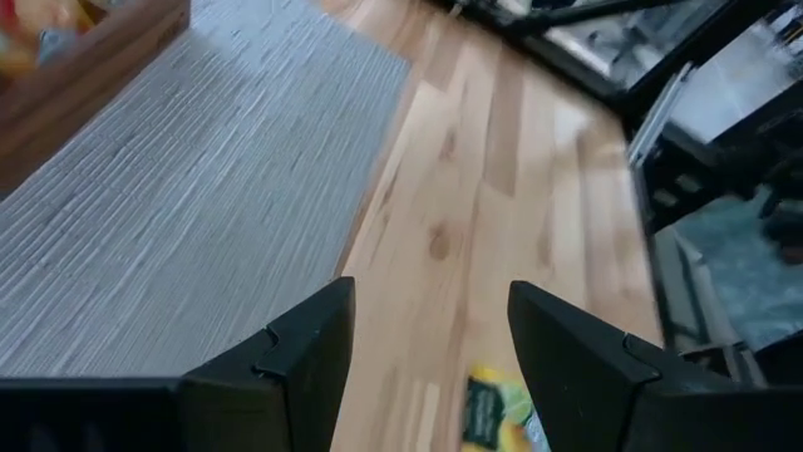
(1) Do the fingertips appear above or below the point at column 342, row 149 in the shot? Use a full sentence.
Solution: The fingertips appear below the point at column 342, row 149 in the shot.
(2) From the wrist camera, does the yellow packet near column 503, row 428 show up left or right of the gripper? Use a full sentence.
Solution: To line up with the yellow packet near column 503, row 428, the gripper must shift right.
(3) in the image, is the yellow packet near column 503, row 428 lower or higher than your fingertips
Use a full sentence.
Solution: In the image, the yellow packet near column 503, row 428 appears lower than the fingertips.
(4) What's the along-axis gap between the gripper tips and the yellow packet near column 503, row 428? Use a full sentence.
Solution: Looking down the gripper's axis, the fingertips are behind the yellow packet near column 503, row 428 by 11.6 centimetres.
